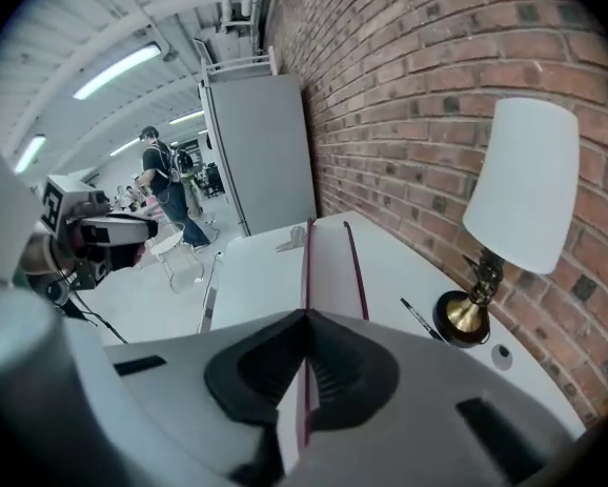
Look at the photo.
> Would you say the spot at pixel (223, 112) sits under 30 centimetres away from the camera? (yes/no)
no
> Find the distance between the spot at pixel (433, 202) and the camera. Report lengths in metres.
0.336
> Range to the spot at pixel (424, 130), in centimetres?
27.9
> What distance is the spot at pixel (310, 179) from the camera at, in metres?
0.974
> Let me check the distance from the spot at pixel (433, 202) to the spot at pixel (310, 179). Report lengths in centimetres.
76.8
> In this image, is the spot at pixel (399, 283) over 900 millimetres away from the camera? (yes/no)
no
